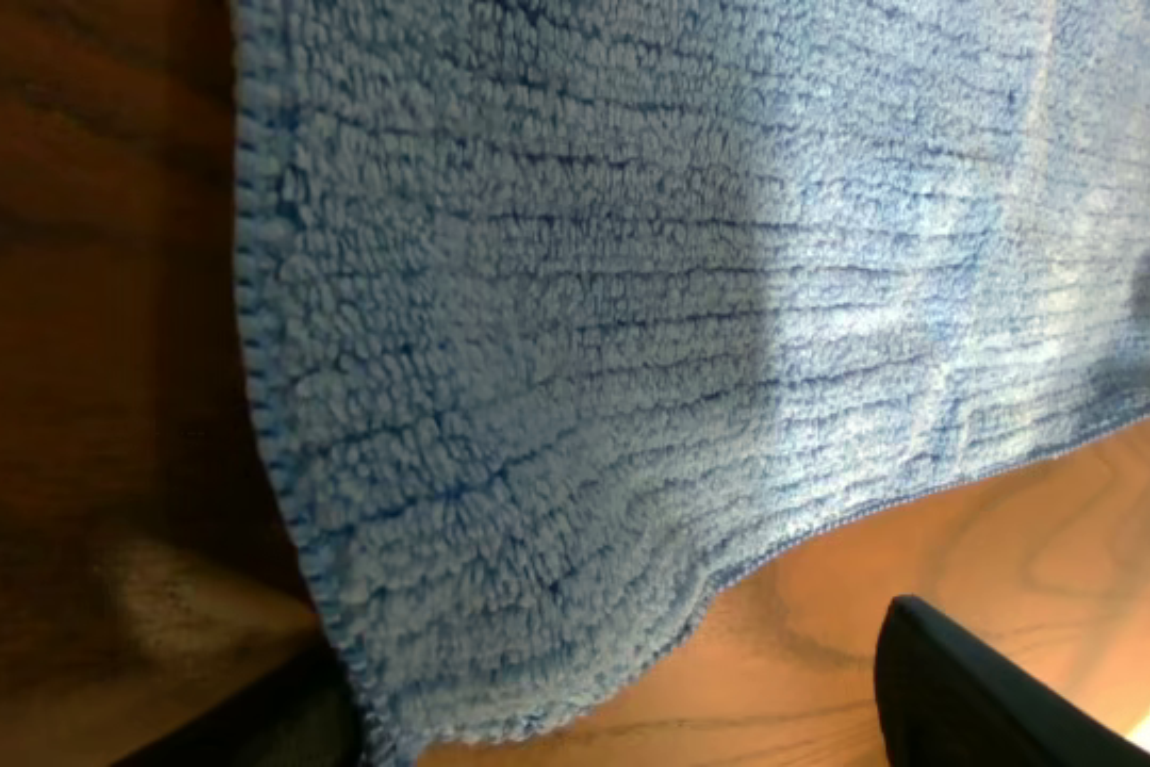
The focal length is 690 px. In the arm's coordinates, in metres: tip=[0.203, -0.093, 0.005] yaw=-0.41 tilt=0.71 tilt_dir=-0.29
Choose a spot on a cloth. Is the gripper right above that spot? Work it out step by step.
Cloth: pixel (697, 258)
Where the gripper would land: (615, 612)
Gap right in the image ≈ 0.027 m
Gap up in the image ≈ 0.046 m
Image right, in the arm's axes = (cos(yaw), sin(yaw)) = (cos(-0.41), sin(-0.41)) = (0.917, -0.399)
Image up, in the arm's axes = (-sin(yaw), cos(yaw)) = (0.399, 0.917)
Move = gap right × image right + gap up × image up = 0.027 × (0.917, -0.399) + 0.046 × (0.399, 0.917) = (0.043, 0.031) m
New position = tip + move = (0.203, -0.093) + (0.043, 0.031) = (0.246, -0.062) m
Distance to move = √(0.043² + 0.031²) = 0.053 m
Lined up (within 0.02 m)? 0.053 ≥ 0.02, so no
